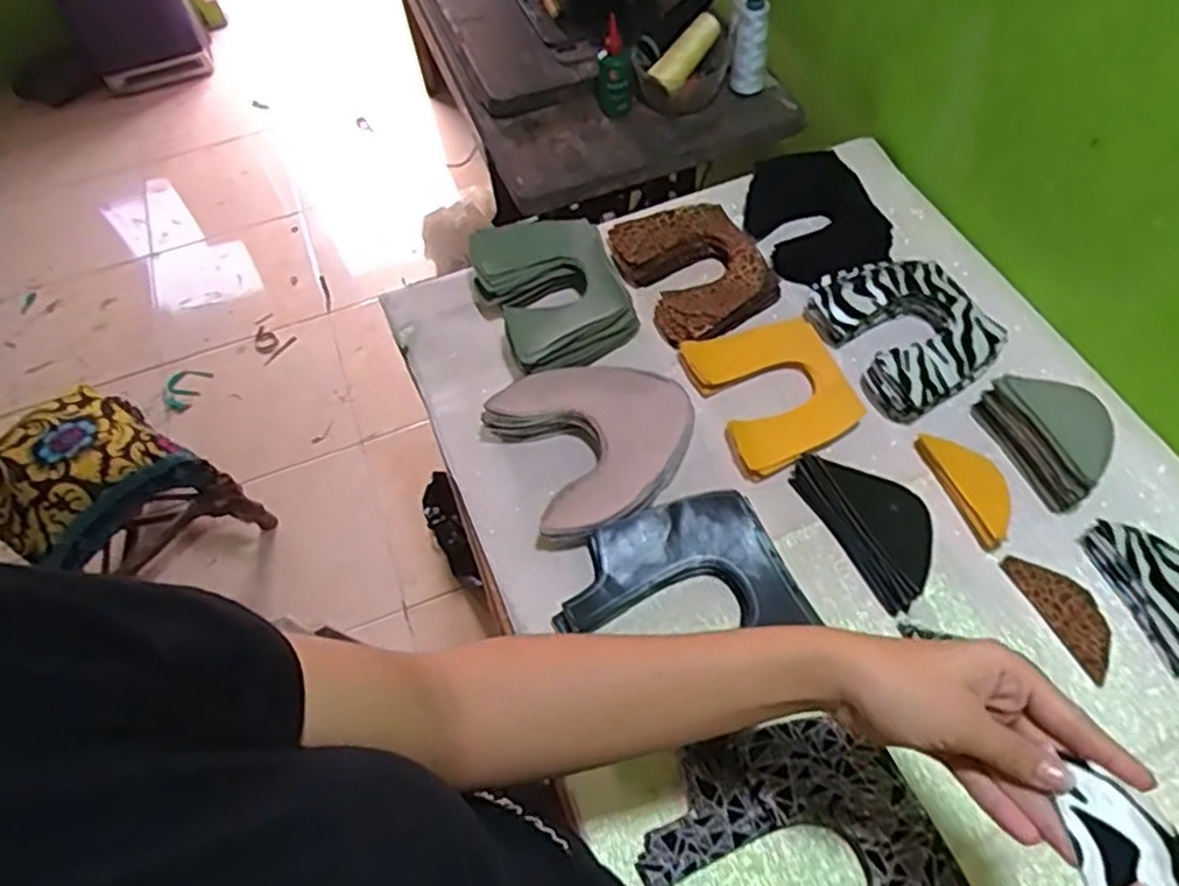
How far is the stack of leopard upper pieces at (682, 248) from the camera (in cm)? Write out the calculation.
Endpoints: (658, 211), (731, 330)
True size ≈ 14.7 cm
Size in pixels = sqrt((731 - 658)^2 + (330 - 211)^2) = 140 px
Focal length ≈ 770 px
Depth = focal length * true size / size in pixels = 770 * 14.7 / 140 = 80.8 cm
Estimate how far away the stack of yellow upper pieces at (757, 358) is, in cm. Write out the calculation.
Endpoints: (685, 341), (766, 478)
True size ≈ 14.9 cm
Size in pixels = sqrt((766 - 685)^2 + (478 - 341)^2) = 159 px
Depth = focal length * true size / size in pixels = 770 * 14.9 / 159 = 72.2 cm
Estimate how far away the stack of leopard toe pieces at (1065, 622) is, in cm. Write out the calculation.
Endpoints: (1006, 556), (1105, 678)
True size ≈ 12.4 cm
Size in pixels = sqrt((1105 - 1006)^2 + (678 - 556)^2) = 157 px
Depth = focal length * true size / size in pixels = 770 * 12.4 / 157 = 60.8 cm
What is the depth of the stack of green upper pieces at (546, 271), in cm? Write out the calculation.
Endpoints: (517, 222), (587, 365)
True size ≈ 16.3 cm
Size in pixels = sqrt((587 - 517)^2 + (365 - 222)^2) = 159 px
Depth = focal length * true size / size in pixels = 770 * 16.3 / 159 = 78.9 cm
